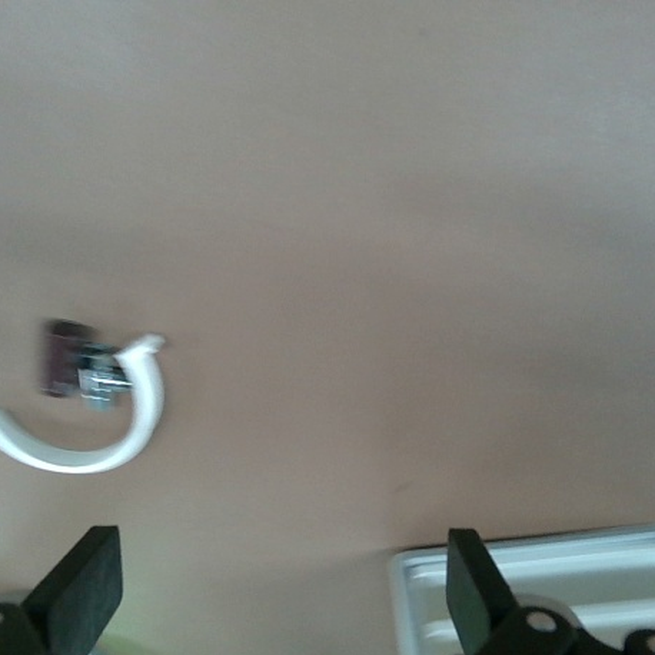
* **the white curved clip seen at [80, 462] left-right relation to gripper:** left
* **tool tip to the white curved clip seen at [80, 462] along axis:** 338 millimetres
